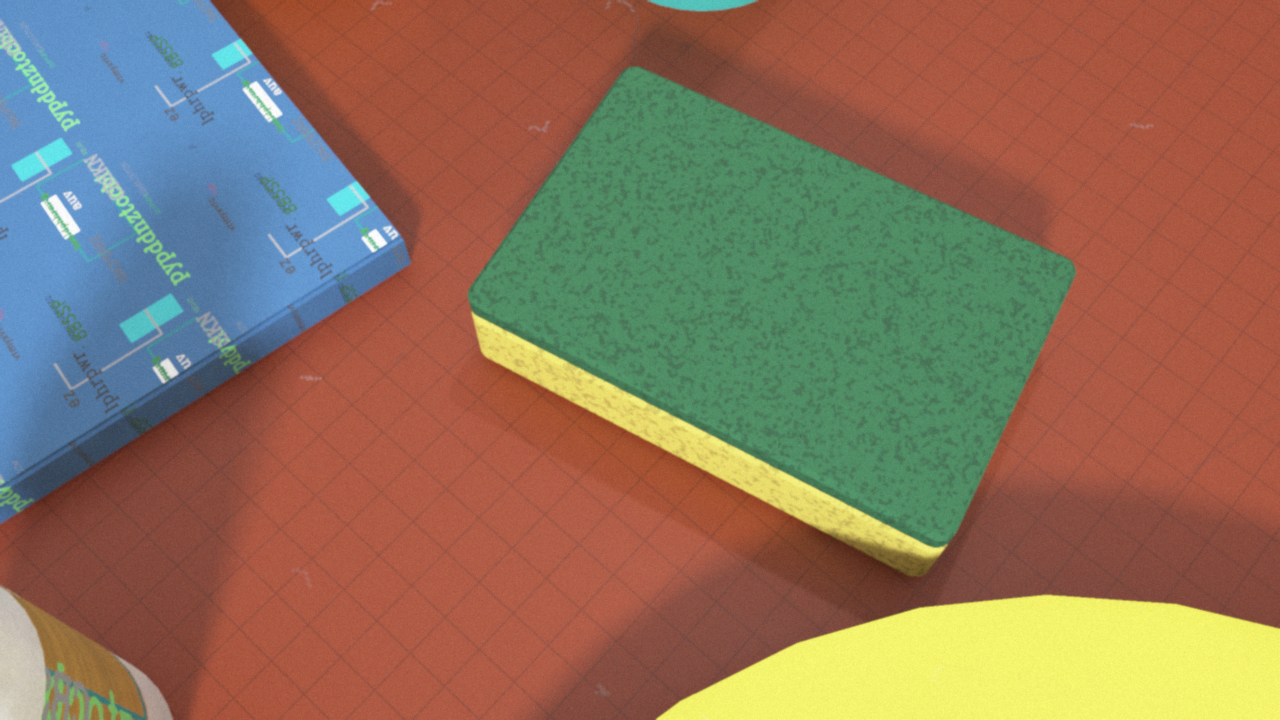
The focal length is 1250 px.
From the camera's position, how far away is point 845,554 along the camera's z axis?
250mm

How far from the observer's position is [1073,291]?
276 mm

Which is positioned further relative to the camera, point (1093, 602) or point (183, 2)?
point (183, 2)

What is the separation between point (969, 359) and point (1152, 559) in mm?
57

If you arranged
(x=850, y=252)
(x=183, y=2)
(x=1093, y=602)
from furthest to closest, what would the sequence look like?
(x=183, y=2) → (x=850, y=252) → (x=1093, y=602)

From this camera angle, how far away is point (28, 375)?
25.4 centimetres

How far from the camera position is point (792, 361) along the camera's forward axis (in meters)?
0.240

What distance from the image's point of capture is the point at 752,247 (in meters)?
0.251

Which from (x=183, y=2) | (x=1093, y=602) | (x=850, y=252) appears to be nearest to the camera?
(x=1093, y=602)

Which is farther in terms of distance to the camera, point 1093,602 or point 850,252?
point 850,252

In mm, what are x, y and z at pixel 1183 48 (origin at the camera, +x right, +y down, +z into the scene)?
(133, -76, 306)

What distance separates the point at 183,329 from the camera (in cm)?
25.9

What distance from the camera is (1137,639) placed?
0.219 meters

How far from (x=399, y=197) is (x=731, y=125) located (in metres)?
0.078

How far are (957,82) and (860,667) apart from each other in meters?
0.152

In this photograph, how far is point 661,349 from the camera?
0.241m

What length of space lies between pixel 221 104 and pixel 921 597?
0.187 meters

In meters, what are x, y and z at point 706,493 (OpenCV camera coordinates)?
(0.014, 0.027, 0.255)

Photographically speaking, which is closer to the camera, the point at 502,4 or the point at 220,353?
the point at 220,353

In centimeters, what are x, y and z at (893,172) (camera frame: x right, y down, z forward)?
(5.9, -4.3, 29.0)

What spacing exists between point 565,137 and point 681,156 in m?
0.043

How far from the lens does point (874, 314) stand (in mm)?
244

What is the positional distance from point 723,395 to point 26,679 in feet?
0.409
